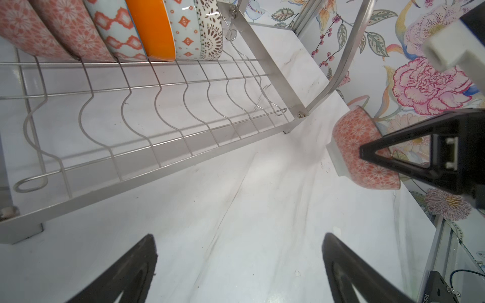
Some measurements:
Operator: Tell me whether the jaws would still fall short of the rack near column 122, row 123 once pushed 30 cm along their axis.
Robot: No.
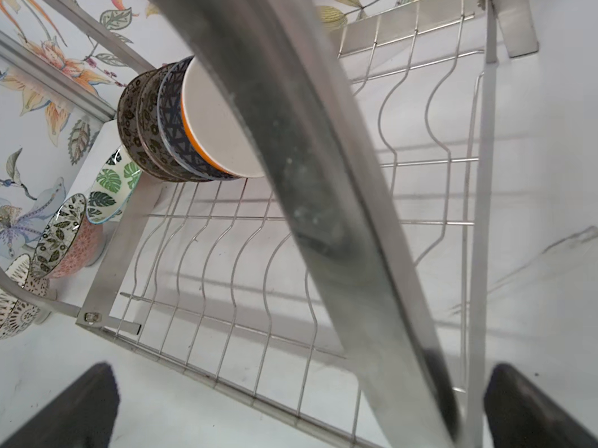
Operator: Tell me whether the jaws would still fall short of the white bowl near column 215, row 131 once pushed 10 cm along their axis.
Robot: Yes.
